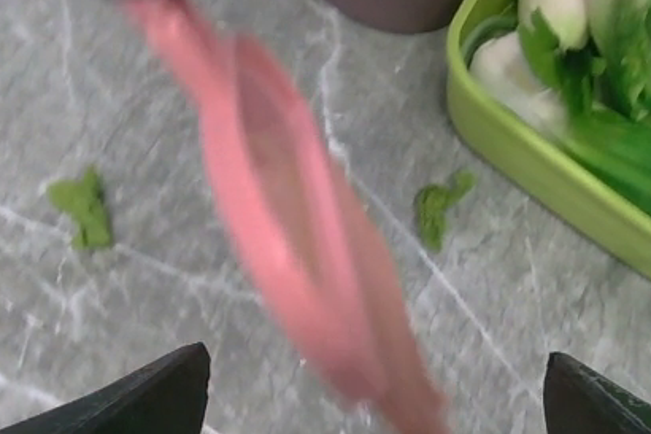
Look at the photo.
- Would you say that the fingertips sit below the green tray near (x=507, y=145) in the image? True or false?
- true
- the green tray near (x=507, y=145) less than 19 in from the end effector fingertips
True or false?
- true
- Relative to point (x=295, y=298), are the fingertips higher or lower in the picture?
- lower
